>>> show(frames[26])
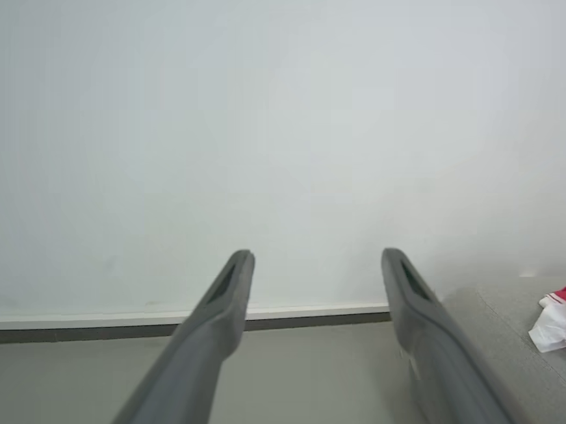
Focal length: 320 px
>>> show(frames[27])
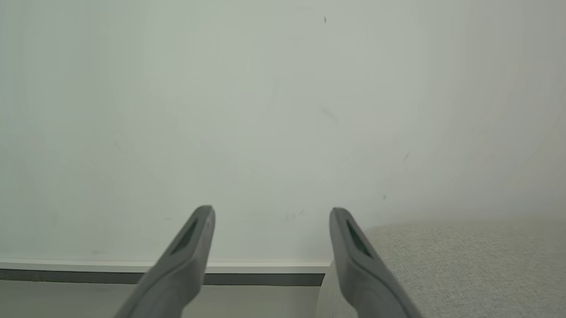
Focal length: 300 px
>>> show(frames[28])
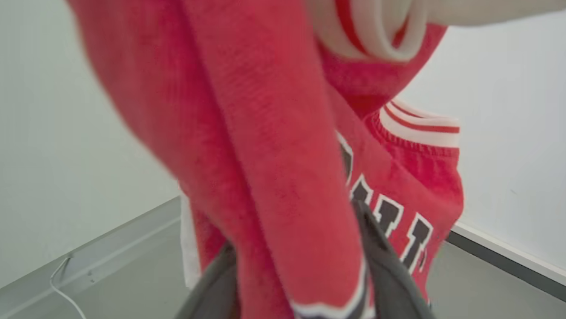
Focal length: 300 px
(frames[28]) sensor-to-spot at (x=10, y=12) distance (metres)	0.462
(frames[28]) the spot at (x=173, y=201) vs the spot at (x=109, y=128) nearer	spot at (x=109, y=128)
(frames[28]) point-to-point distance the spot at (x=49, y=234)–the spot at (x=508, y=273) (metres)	0.939
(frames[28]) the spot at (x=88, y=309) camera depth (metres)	0.597
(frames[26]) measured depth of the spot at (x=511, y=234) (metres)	0.860
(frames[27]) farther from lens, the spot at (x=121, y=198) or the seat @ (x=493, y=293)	spot at (x=121, y=198)
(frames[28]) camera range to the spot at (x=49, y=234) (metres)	0.587
